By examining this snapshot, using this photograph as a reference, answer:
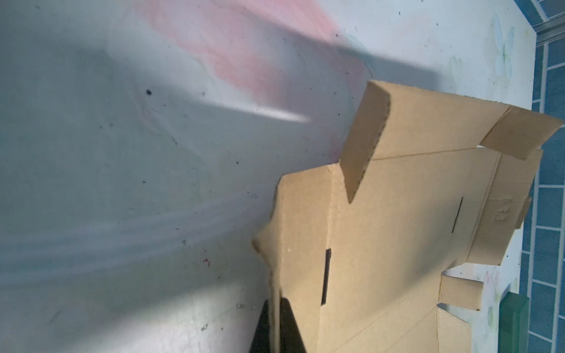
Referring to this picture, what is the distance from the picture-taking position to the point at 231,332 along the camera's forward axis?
0.118 metres

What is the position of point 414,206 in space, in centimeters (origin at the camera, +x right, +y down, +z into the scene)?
(11.6, 1.0, 16.5)

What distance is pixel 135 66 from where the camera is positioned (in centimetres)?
8.9

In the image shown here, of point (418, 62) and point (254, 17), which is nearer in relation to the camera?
point (254, 17)

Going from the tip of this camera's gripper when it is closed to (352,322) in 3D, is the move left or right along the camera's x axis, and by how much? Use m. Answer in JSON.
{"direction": "right", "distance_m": 0.062}

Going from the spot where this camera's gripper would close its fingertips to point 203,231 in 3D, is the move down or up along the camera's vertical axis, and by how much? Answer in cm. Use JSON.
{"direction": "up", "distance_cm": 3.2}

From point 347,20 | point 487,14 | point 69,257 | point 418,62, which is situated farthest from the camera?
point 487,14

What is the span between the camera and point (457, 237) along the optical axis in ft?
0.773

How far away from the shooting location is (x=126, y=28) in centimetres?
8.7

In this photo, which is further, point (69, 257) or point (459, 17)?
point (459, 17)

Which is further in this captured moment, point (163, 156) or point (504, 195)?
point (504, 195)

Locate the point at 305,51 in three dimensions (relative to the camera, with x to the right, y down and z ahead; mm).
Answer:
(20, -89, 134)

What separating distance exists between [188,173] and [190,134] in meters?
0.019

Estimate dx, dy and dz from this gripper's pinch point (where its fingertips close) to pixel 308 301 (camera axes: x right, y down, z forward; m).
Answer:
(0.021, 0.011, 0.027)

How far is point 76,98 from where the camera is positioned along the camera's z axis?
81 millimetres

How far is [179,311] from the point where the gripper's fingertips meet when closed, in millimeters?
50

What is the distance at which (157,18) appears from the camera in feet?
0.304

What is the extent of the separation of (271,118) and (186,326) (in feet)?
0.392

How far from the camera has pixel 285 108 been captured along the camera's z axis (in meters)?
0.128

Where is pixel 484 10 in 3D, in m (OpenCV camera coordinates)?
(0.291, -0.238, 0.278)

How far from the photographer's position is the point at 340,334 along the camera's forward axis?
0.151 m

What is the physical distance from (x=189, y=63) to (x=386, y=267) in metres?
0.193

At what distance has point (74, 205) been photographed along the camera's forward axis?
8.2 cm

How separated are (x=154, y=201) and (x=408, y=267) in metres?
0.215

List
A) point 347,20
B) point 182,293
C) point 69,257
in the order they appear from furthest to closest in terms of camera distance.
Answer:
point 347,20
point 182,293
point 69,257

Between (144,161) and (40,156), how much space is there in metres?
0.033

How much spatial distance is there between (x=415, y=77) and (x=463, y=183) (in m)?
0.112
